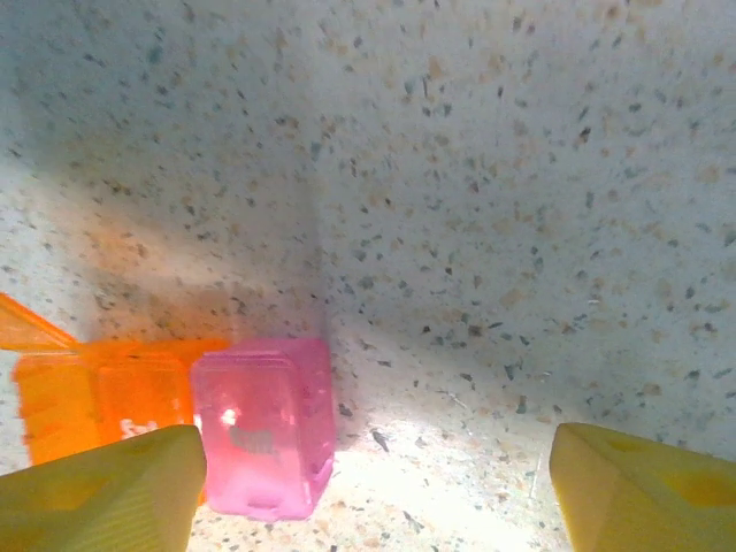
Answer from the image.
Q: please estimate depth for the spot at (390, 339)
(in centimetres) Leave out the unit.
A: 11.5
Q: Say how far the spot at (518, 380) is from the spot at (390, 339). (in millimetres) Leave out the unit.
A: 32
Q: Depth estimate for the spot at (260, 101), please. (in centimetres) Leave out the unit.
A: 11.6
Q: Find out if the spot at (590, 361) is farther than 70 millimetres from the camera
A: Yes.
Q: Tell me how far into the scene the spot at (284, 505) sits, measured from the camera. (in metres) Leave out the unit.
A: 0.103
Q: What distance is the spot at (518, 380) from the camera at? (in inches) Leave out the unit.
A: 4.2
